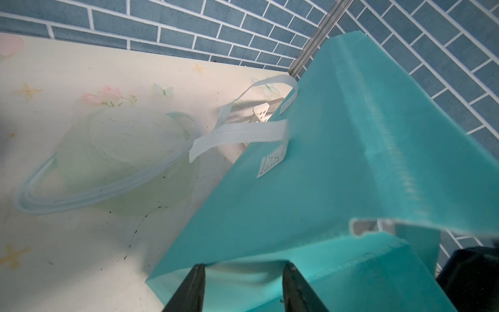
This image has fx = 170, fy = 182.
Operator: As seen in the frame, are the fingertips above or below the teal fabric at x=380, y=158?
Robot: Below.
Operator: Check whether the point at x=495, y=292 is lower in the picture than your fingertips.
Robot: Yes.
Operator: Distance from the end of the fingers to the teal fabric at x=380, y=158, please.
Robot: Around 80 mm.
